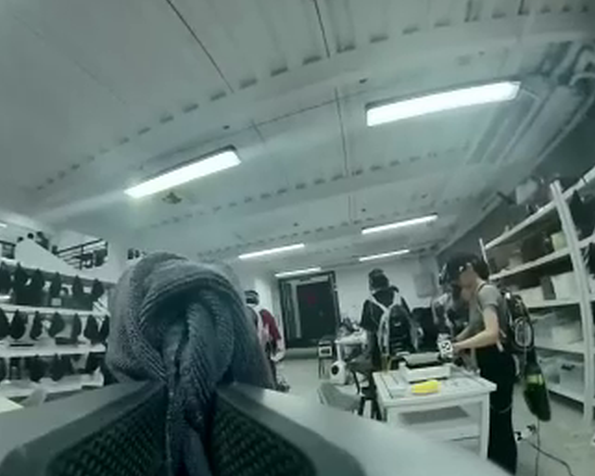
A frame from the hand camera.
1. The spot at pixel <160, 39> closer than the spot at pixel <49, 345>? True or false?
true
2. Of the spot at pixel <49, 273> and the spot at pixel <340, 206>, which one is farther from the camera?
the spot at pixel <340, 206>
3. Guess how far the spot at pixel <414, 397> is from the lens.
1.42 m
4. Can you measure the spot at pixel <160, 39> to the spot at pixel <414, 397>?
2.48 m
